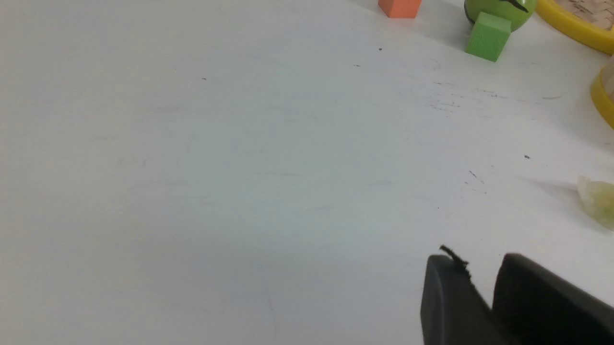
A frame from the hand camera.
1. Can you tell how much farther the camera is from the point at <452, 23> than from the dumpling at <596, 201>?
20.3 cm.
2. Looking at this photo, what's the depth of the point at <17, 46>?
34.2 cm.
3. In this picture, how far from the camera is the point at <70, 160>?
26.6 cm.
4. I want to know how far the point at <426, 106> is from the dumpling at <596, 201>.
15.0 cm.
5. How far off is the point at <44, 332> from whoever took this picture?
19.1 cm.
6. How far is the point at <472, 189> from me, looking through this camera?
31.3 cm.
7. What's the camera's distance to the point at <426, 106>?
38.3 cm.
